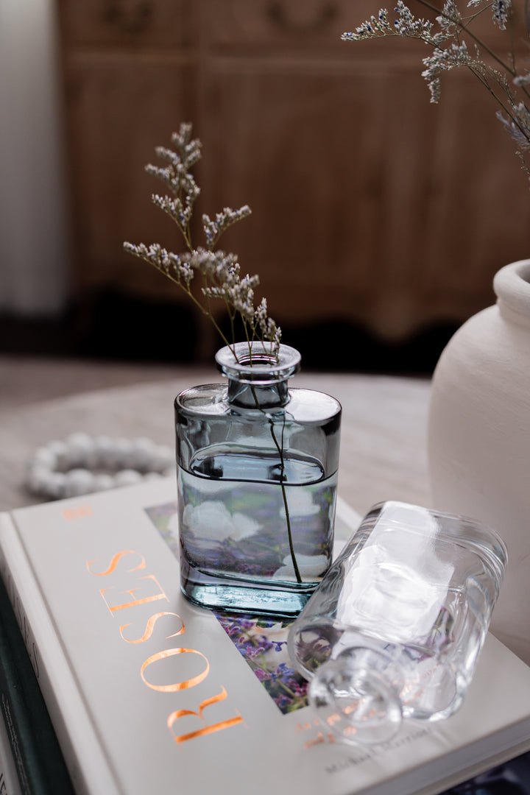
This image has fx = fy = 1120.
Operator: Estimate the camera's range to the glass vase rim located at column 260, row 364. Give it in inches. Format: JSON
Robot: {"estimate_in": 19.2}
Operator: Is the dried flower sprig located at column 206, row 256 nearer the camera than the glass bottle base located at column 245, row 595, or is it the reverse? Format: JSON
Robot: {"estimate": "dried flower sprig"}
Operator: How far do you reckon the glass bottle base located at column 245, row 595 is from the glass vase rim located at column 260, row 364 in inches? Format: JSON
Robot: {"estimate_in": 4.5}
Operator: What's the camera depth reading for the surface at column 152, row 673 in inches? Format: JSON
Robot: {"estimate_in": 19.4}
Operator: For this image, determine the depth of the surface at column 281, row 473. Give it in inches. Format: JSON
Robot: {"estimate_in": 19.6}
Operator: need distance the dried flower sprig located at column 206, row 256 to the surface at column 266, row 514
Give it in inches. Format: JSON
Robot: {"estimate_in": 5.0}
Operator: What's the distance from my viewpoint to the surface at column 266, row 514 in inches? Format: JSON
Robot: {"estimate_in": 19.9}
